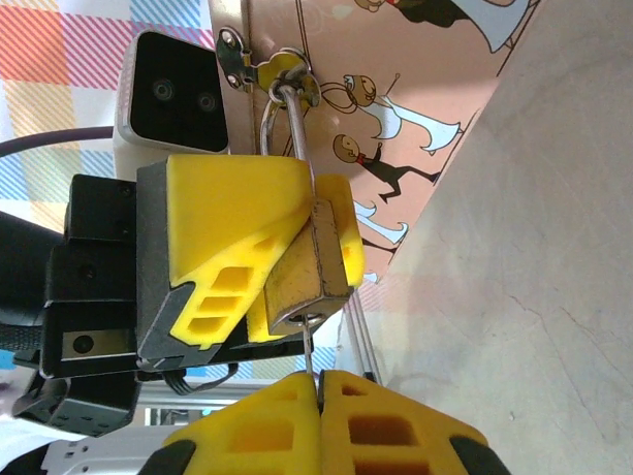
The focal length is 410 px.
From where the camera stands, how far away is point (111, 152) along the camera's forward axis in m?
0.601

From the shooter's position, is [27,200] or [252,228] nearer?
[252,228]

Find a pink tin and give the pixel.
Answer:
[402, 54]

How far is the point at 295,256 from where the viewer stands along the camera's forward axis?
96 mm

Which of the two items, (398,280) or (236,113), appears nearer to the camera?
(236,113)

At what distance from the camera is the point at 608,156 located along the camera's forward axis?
0.546ft

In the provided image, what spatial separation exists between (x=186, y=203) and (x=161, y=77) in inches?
3.44

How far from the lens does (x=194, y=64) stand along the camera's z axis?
16.5 centimetres

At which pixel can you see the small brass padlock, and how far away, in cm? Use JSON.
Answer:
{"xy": [307, 268], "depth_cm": 9.2}

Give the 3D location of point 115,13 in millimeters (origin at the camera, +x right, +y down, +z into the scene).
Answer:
(-255, -283, 510)

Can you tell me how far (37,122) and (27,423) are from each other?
1.542 ft

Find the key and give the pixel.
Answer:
(308, 347)

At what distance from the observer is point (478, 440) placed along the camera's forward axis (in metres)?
0.061

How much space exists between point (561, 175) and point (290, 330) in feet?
0.527

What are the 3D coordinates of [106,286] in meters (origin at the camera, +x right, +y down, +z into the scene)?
(-0.070, 0.016, 0.135)

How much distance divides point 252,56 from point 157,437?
406 mm

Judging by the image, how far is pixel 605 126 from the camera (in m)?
0.169

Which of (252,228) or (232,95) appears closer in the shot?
(252,228)

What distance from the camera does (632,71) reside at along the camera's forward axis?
15.9cm

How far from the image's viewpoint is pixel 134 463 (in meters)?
0.384
